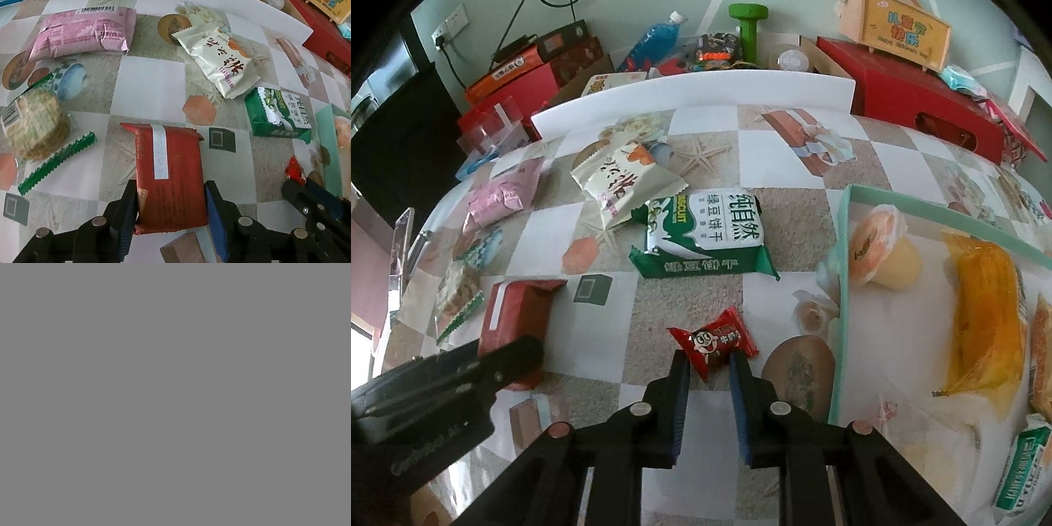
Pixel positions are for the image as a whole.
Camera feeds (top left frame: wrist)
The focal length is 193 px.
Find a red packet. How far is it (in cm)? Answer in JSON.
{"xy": [170, 172], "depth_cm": 11.1}
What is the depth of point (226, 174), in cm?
14.7
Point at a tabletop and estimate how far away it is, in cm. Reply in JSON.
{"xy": [158, 72], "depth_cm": 17.0}
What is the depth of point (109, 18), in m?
0.140
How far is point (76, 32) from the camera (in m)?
0.134
